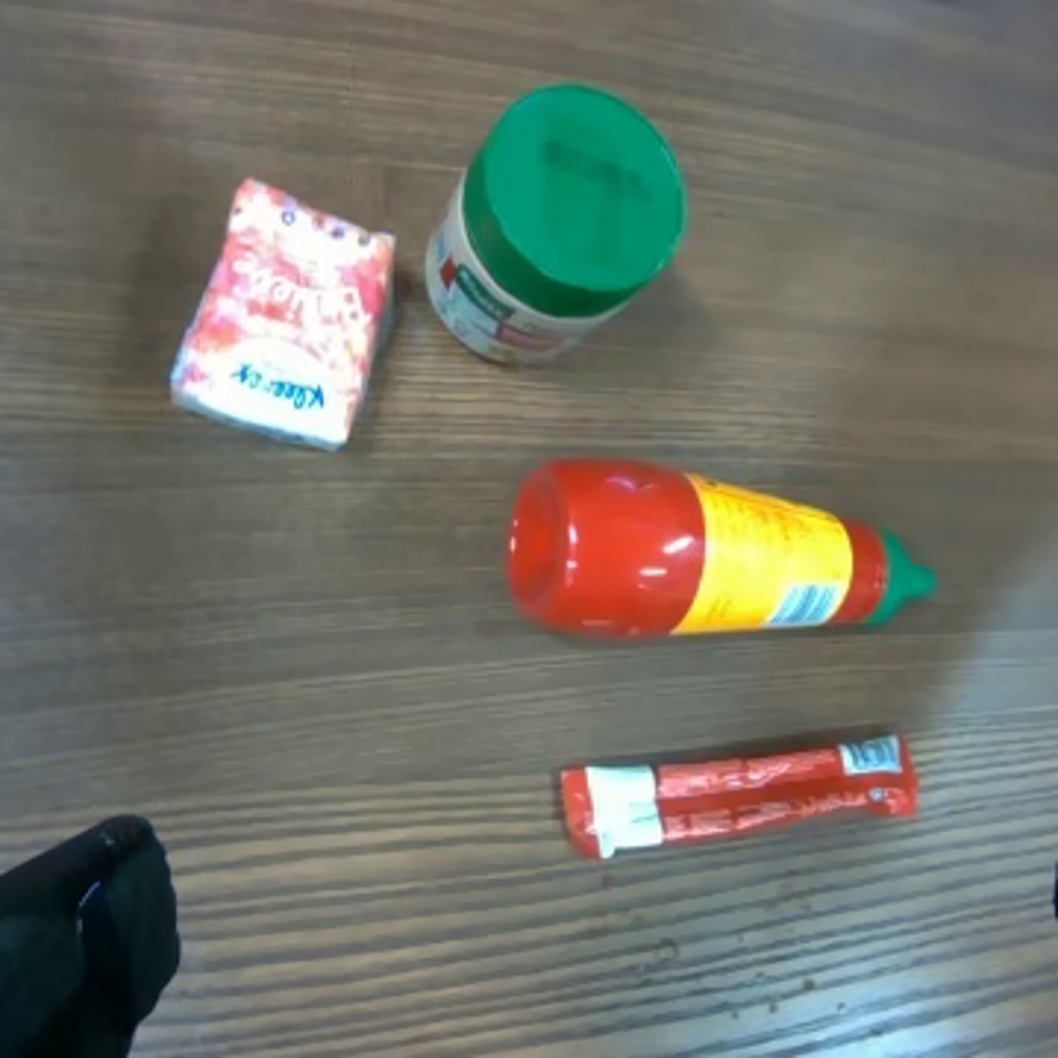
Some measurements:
Can the hand, opened 1 in, get around the sauce bottle near <659, 553>? Write 1 for yes and 0 for no.
0
